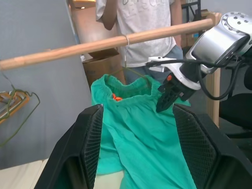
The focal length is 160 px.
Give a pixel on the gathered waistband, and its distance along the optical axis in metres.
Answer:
[130, 88], 0.437 metres

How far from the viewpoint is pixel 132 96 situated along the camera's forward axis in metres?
0.436

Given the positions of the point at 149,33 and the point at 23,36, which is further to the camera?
the point at 23,36

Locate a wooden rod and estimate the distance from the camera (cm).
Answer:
[79, 49], 45.6 cm

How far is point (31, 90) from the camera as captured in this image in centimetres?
65.9

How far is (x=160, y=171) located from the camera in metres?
0.325

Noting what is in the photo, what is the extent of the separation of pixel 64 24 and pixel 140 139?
83.7 cm

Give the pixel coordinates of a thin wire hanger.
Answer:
(127, 51)

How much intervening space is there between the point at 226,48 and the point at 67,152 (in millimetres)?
272

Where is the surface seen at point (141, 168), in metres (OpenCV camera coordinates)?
(0.031, 0.158, 0.337)

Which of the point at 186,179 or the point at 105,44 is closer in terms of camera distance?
the point at 186,179

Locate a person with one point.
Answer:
(137, 23)

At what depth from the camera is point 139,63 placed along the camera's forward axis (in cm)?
92.1

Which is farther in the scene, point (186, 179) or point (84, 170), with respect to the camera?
point (186, 179)

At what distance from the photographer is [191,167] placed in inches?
3.18

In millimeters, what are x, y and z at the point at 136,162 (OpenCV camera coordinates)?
(22, 149, 348)

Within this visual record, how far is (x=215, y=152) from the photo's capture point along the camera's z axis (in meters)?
0.060

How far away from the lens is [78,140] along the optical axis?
0.066m

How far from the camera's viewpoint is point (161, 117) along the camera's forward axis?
374 millimetres

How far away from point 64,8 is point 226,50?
3.119ft

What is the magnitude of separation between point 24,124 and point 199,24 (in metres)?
0.776
